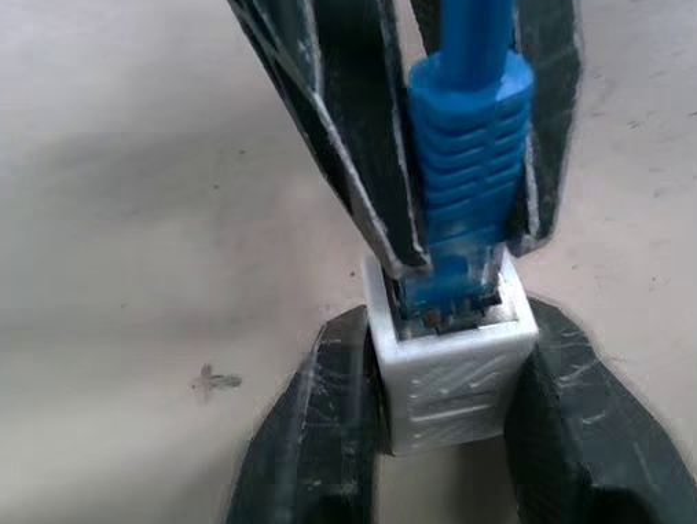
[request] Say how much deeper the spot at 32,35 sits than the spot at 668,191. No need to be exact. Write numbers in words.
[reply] Six centimetres
